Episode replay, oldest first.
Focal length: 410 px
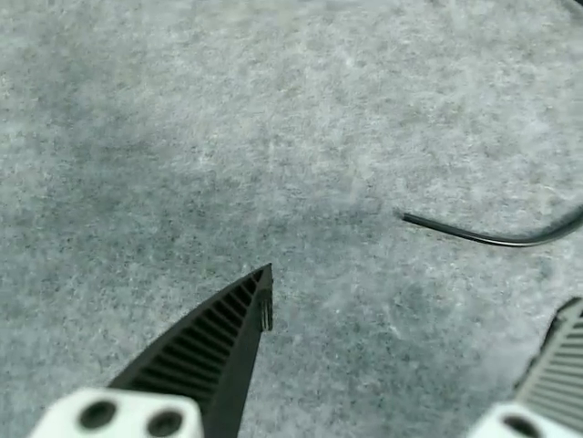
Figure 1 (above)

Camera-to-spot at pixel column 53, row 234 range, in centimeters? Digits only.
18.4

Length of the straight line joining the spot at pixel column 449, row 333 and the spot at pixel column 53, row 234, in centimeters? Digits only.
17.5

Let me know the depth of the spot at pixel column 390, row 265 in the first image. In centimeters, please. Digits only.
17.1

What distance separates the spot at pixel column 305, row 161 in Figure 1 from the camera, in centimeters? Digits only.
17.9

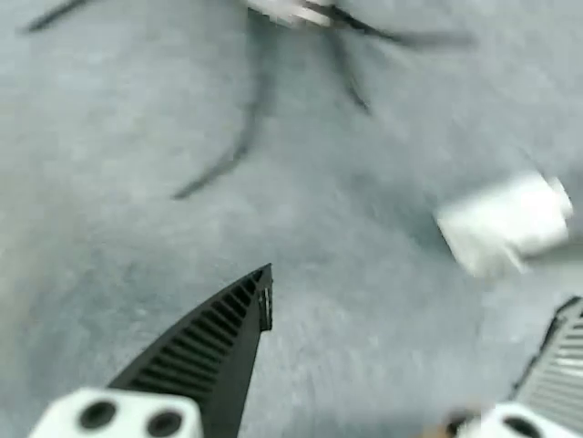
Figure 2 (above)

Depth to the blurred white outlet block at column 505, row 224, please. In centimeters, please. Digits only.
20.4

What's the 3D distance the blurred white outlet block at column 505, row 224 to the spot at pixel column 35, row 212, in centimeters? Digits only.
26.7

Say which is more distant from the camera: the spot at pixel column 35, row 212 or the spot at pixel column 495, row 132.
spot at pixel column 35, row 212

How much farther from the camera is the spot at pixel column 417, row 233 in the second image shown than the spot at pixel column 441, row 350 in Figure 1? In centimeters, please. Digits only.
5.0

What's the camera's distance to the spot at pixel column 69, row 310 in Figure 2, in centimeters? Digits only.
25.7

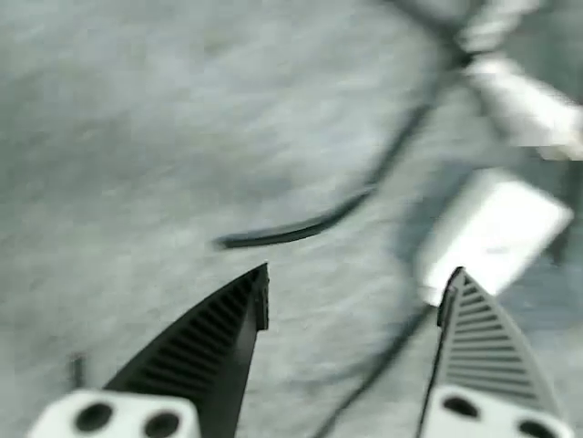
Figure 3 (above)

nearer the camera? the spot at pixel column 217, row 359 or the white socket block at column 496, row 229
spot at pixel column 217, row 359

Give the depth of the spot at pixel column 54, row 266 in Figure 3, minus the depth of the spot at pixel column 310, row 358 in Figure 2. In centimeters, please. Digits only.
-4.5

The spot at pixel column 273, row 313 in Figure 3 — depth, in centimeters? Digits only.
19.3

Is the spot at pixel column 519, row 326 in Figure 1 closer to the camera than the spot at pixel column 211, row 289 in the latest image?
yep

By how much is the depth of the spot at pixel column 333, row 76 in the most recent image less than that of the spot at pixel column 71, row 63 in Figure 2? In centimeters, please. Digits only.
8.6

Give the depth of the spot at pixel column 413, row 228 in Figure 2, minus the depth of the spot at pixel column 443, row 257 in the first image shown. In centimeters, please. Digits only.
4.5

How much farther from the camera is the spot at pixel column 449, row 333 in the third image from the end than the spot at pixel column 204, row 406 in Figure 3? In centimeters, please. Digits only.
8.7

